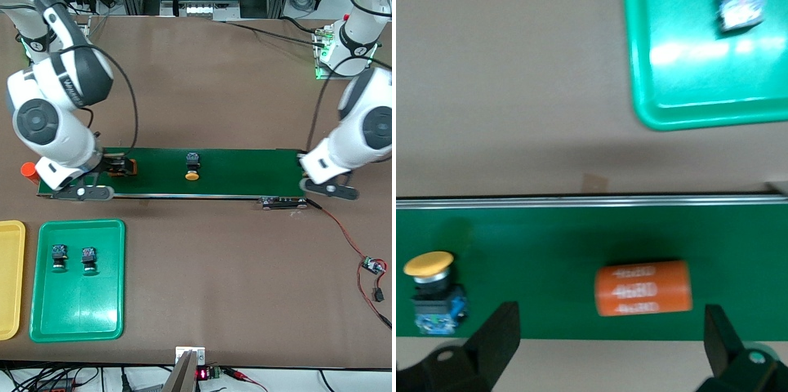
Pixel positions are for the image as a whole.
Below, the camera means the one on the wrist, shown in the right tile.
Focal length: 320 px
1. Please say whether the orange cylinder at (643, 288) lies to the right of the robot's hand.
Yep
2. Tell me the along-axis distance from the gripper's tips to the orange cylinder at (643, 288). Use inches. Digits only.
4.4
